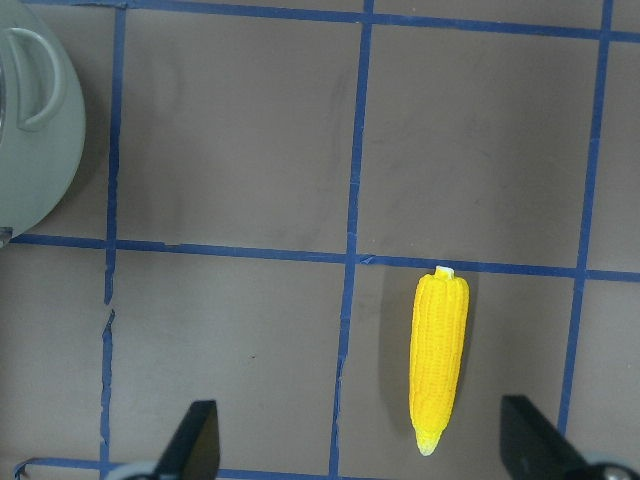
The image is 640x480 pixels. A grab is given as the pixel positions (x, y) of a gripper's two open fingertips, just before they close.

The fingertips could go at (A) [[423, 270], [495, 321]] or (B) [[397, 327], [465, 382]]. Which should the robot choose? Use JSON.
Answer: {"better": "B", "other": "off_balance"}

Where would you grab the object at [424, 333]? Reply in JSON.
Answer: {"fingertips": [[396, 357], [465, 362]]}

